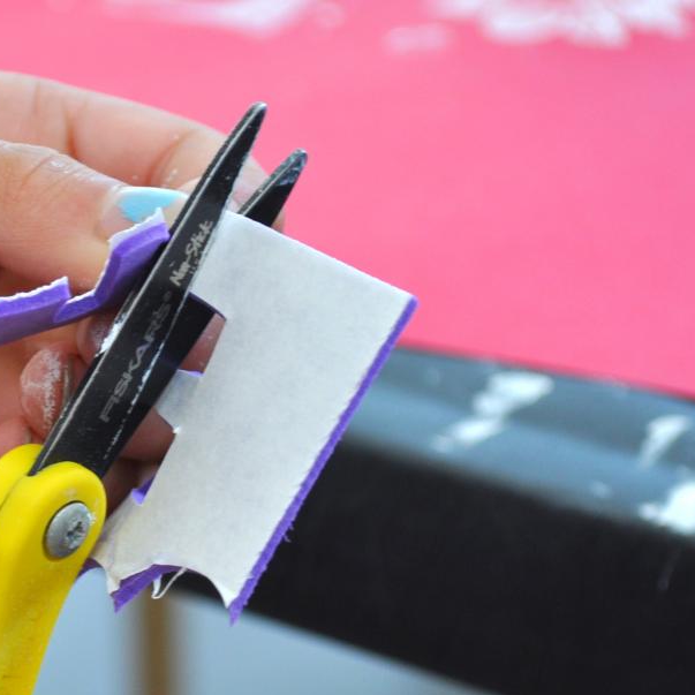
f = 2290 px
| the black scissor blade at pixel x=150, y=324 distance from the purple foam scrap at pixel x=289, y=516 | 33 millimeters |
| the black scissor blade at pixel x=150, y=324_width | 10 millimeters |
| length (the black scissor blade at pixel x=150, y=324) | 54 millimeters |
